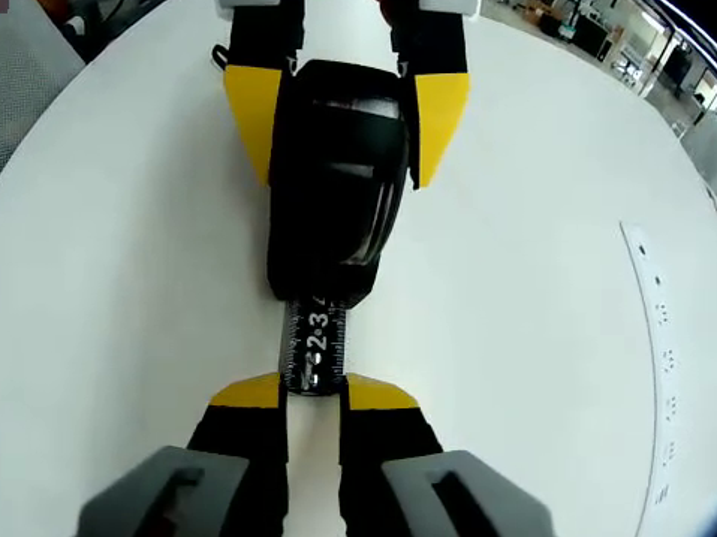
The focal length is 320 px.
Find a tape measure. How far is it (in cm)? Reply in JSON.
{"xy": [315, 328], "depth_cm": 12.3}
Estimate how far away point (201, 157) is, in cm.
19.2
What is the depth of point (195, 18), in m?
0.329
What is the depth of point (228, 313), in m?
0.141
